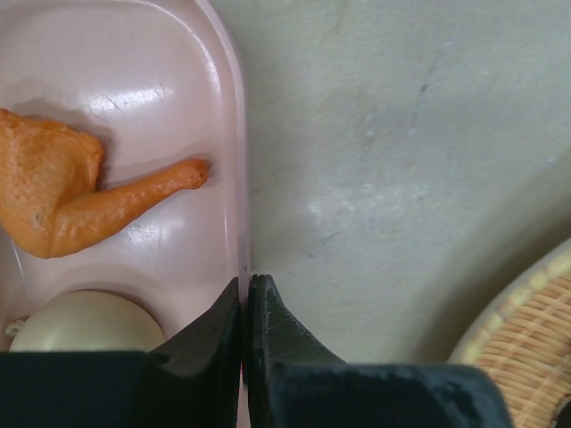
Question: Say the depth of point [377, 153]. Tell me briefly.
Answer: The camera is 143 mm from point [377, 153].

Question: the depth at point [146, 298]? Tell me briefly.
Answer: About 157 mm.

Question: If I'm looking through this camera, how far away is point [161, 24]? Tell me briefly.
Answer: Depth: 121 mm.

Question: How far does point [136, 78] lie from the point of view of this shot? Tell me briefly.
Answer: Approximately 126 mm.

